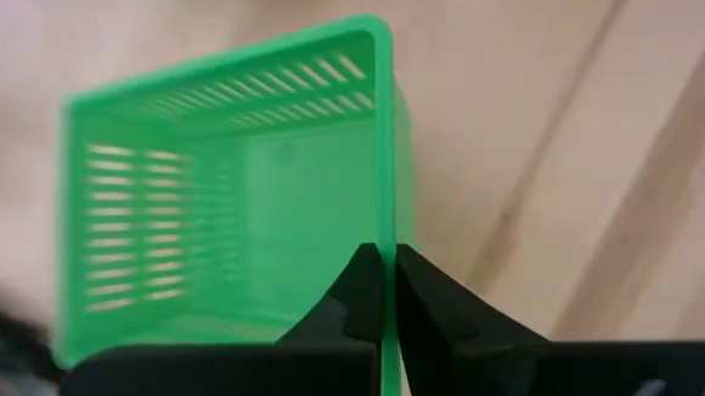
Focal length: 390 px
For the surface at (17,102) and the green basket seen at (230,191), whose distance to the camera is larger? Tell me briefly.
The farther one is the surface at (17,102).

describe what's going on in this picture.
a black gripper is positioned over the edge of an empty-looking green plastic basket. the basket has rows of slots in its walls, and behind it is a pale, wood-like surface with some darker streaks. the picture is a bit blurry.

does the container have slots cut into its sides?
yes, it does

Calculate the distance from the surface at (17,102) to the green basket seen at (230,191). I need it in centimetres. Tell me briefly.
About 17.0cm apart.

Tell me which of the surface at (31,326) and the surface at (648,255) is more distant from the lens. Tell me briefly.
Farther: the surface at (31,326)

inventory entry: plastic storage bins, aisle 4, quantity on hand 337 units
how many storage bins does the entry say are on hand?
the entry lists 337 units on hand.

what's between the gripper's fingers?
the rim of the green basket is between the black gripper fingers.

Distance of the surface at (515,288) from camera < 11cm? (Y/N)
N

